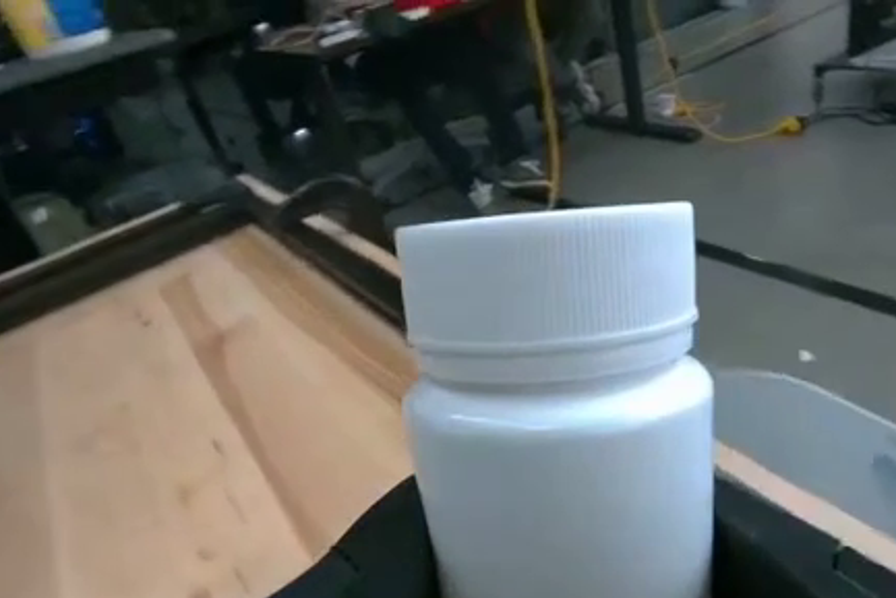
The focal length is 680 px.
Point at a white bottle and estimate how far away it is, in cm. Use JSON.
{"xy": [557, 404], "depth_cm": 7.4}
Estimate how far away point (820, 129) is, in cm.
257.6
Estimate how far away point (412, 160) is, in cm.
312.1
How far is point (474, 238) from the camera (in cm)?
7.1
